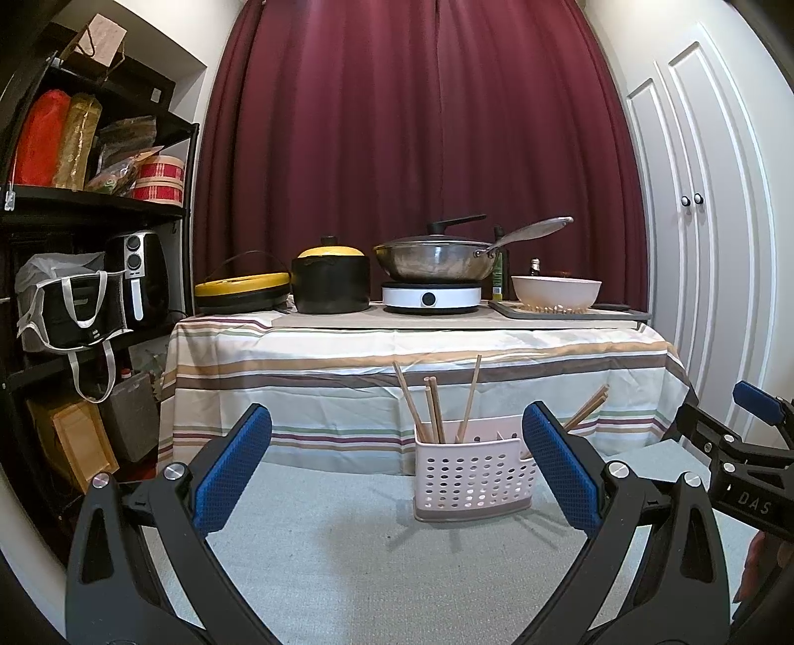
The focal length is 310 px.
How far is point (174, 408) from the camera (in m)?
0.62
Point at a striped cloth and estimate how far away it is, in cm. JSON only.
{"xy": [329, 388], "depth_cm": 59.6}
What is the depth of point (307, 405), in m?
0.61
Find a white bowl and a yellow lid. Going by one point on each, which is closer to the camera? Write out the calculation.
White bowl: pixel (539, 292), depth ≈ 64.0 cm
Yellow lid: pixel (348, 251), depth ≈ 76.6 cm
Compare the depths: 64.0 < 76.6
Answer: white bowl
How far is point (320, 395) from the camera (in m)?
0.60
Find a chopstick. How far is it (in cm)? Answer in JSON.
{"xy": [461, 428], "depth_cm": 41.7}
